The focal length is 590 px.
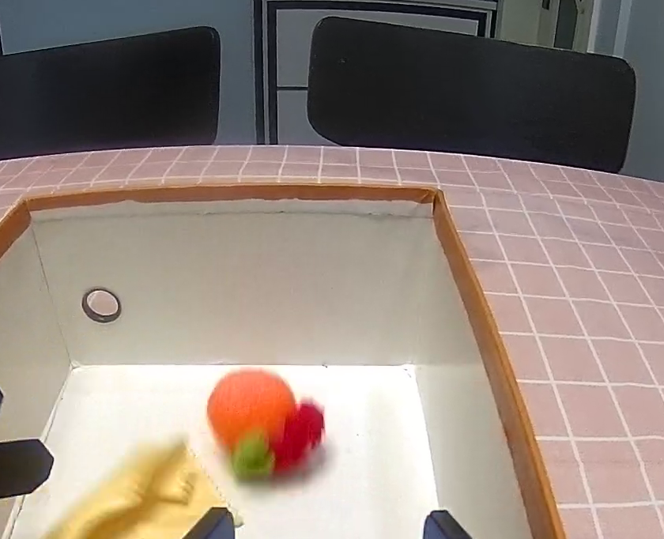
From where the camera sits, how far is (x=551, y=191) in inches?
22.26

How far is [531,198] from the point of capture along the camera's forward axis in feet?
1.793

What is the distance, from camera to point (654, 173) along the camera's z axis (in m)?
0.880

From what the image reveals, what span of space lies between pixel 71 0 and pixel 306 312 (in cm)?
185.6

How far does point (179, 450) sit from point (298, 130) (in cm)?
182.6

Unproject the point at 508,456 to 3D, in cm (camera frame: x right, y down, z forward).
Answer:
(5.2, 5.3, 16.1)

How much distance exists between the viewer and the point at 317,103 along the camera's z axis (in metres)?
0.718

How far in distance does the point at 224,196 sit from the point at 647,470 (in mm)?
256

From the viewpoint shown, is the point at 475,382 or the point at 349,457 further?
the point at 349,457

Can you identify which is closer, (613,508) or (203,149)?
(613,508)

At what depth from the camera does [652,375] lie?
335mm

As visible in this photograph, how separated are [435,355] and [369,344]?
0.057 m

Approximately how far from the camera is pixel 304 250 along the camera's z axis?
29.1 centimetres

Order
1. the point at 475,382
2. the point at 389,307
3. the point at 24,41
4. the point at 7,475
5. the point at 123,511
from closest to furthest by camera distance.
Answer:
the point at 7,475
the point at 475,382
the point at 123,511
the point at 389,307
the point at 24,41

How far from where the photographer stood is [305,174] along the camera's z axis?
56.6 centimetres

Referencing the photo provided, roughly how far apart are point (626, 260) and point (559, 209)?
93 millimetres

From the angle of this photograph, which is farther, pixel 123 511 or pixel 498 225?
pixel 498 225

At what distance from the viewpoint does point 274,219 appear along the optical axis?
0.283 m

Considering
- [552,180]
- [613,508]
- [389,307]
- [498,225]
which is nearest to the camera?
[613,508]

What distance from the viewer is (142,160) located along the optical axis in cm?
60.7

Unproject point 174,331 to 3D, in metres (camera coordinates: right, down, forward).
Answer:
(-0.086, 0.032, 0.317)

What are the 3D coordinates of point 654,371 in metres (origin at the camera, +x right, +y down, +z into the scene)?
(0.208, 0.058, 0.339)

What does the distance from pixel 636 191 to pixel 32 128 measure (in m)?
0.711
